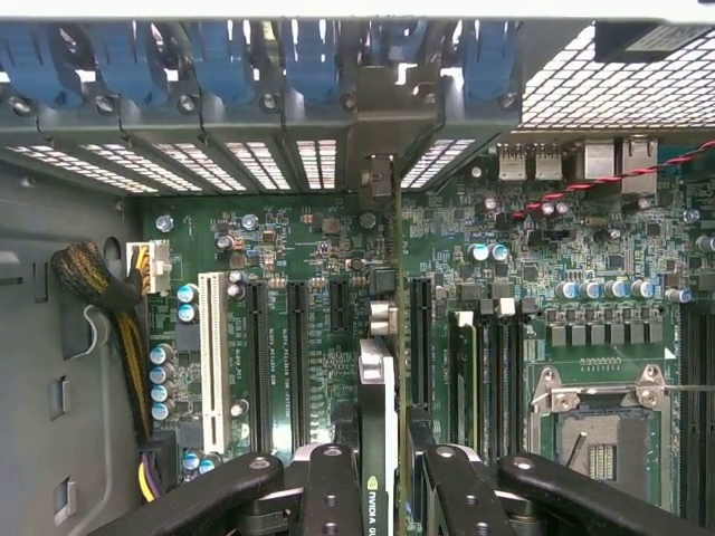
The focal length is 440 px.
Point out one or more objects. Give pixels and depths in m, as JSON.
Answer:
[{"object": "motherboard", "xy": [292, 235], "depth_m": 0.219}, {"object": "gpu", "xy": [379, 417], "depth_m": 0.151}]

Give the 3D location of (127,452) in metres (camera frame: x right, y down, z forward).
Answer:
(-0.108, 0.085, 0.206)

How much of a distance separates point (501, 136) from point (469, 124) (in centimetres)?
1.7

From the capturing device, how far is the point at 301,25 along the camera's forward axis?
9.3cm

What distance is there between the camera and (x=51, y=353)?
0.156 meters

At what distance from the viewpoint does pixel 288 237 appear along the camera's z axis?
0.219 metres

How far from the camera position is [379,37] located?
10.3 centimetres

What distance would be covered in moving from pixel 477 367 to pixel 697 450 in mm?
129

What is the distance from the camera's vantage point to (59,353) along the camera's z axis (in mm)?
160

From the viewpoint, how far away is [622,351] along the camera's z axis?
0.750 ft

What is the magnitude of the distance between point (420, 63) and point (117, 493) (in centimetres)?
21.4

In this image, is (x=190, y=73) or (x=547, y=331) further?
(x=547, y=331)

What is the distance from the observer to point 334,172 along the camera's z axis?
16.9 centimetres

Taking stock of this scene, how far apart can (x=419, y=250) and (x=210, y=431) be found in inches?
5.26

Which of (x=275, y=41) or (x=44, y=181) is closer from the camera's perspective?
(x=275, y=41)

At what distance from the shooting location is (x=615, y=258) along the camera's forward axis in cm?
22.8

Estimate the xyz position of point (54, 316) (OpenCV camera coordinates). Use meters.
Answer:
(-0.109, 0.016, 0.157)

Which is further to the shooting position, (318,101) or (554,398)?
(554,398)
